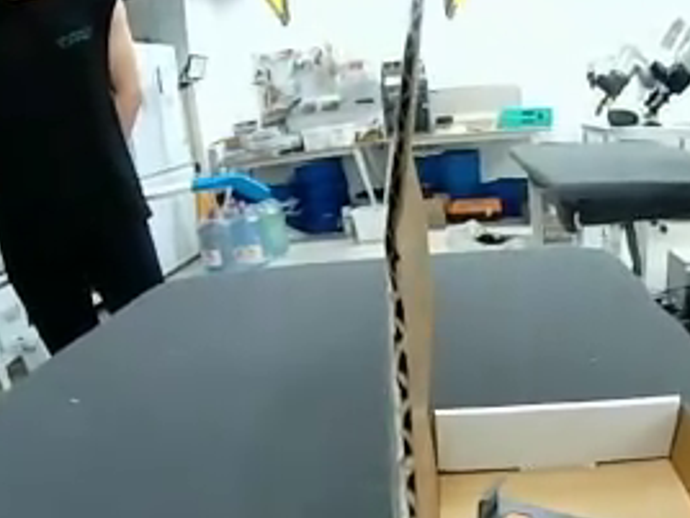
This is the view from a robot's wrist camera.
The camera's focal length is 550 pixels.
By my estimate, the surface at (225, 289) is 0.730 meters from the camera.
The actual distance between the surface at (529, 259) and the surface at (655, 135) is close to 3.709 meters.
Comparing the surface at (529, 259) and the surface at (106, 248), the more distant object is the surface at (106, 248).
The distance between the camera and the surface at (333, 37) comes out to 4.753 meters.
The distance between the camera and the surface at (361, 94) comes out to 4.841 meters.
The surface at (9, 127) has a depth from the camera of 1.041 meters.
